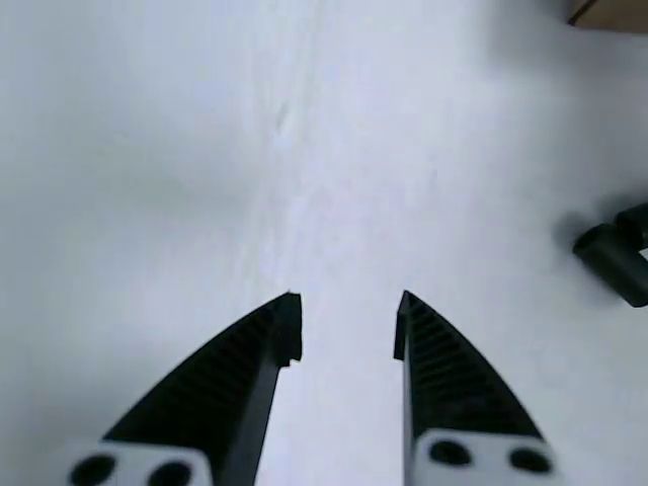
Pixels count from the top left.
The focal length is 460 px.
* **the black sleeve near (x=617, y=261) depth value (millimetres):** 183
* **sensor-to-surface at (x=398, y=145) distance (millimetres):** 196
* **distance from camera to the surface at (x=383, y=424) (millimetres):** 204
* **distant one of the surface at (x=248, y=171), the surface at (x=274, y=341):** surface at (x=248, y=171)
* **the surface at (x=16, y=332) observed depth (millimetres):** 209
